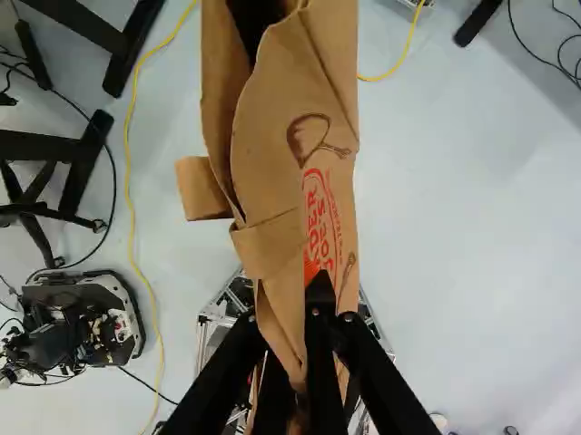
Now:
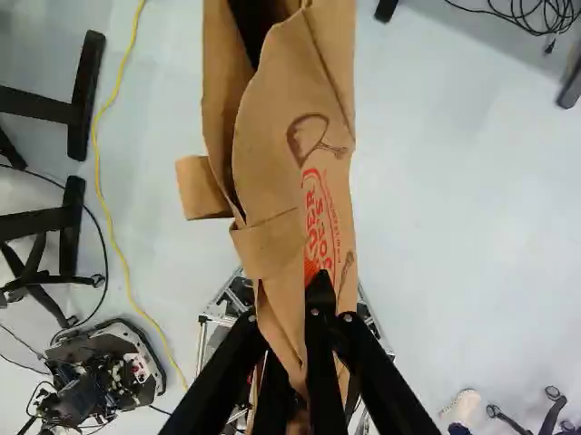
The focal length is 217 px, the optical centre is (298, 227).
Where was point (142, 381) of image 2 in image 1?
[121, 340]
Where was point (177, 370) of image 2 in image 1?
[159, 337]
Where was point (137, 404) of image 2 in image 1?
[109, 362]
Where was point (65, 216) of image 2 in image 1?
[81, 150]
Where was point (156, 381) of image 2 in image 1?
[135, 343]
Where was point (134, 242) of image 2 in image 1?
[149, 196]
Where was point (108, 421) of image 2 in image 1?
[75, 374]
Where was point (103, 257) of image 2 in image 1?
[110, 203]
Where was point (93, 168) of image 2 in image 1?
[127, 108]
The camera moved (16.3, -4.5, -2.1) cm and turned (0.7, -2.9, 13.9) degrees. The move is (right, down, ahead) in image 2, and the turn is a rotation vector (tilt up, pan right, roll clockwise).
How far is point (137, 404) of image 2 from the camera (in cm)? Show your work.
Same point in image 1: (109, 362)
Lens distortion: too large to triangulate
Depth ≈ 121.5 cm
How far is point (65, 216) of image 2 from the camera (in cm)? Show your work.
Same point in image 1: (81, 150)
Lens distortion: too large to triangulate
Depth ≈ 106.3 cm
